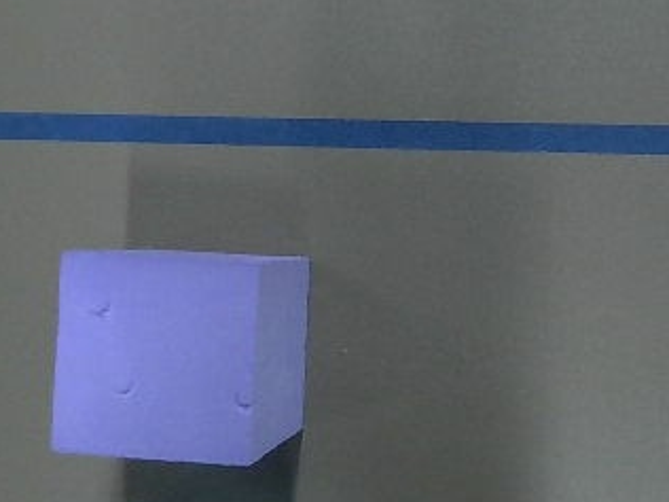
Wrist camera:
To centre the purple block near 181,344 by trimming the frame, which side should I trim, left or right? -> right
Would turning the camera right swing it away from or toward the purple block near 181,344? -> away from
